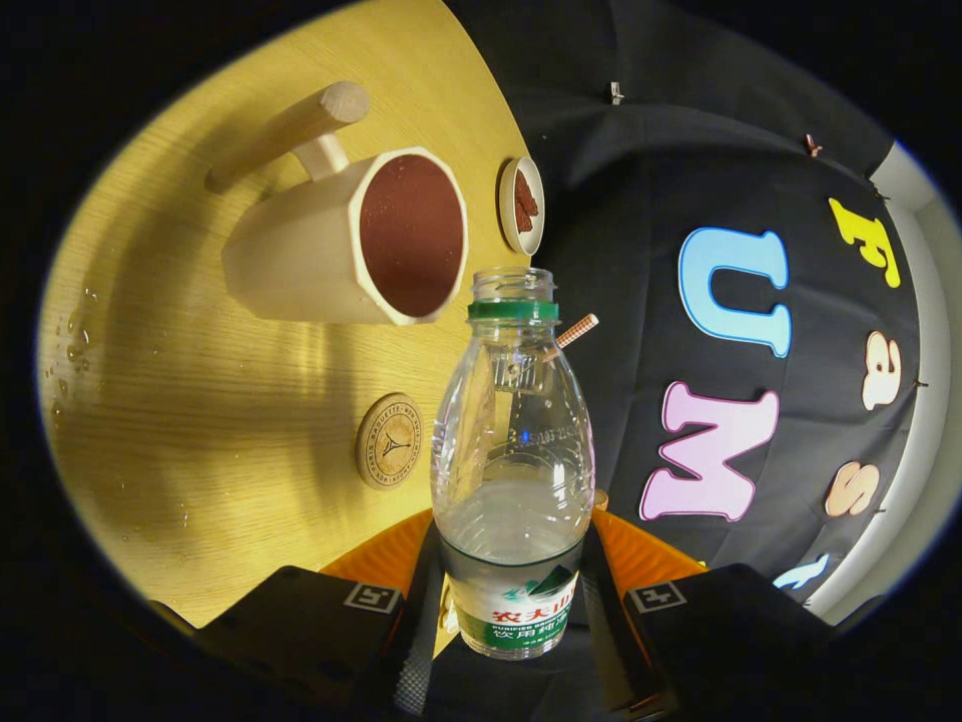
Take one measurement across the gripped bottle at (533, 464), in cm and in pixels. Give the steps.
Actual size ≈ 5.4 cm
Endpoints: (432, 464), (593, 464)
Apparent size = 593 - 432 = 161 px
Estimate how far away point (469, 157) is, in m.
0.342
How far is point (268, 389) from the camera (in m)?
0.144
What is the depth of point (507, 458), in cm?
9.6
